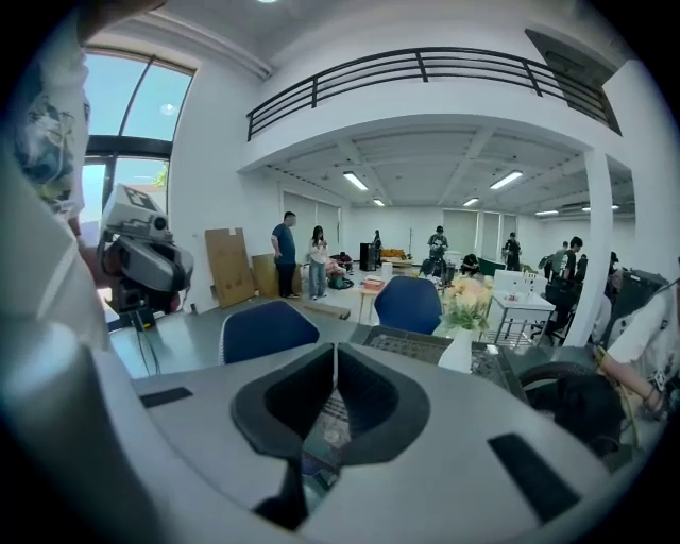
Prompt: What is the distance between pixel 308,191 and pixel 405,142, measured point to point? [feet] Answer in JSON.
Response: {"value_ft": 10.1}

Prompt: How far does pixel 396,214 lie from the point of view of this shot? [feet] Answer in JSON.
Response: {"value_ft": 18.4}

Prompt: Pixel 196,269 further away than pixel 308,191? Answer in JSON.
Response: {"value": false}

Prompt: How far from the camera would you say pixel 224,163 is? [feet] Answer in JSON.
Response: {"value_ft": 7.2}

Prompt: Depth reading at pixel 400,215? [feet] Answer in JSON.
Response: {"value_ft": 18.3}

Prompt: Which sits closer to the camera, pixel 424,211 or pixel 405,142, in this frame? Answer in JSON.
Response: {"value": "pixel 405,142"}

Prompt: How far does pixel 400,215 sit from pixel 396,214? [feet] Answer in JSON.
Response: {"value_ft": 0.4}

